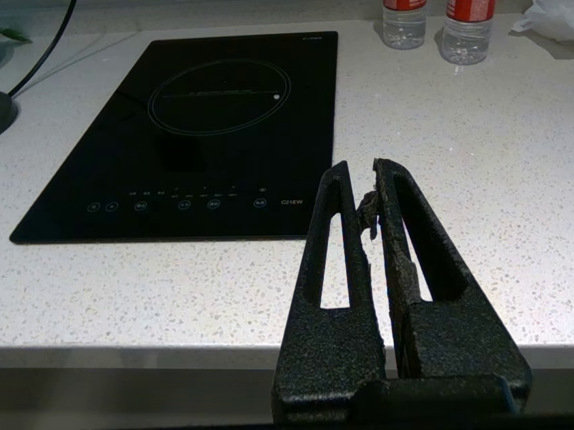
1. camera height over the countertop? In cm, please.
31.4
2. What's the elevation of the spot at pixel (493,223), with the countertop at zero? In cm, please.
0.0
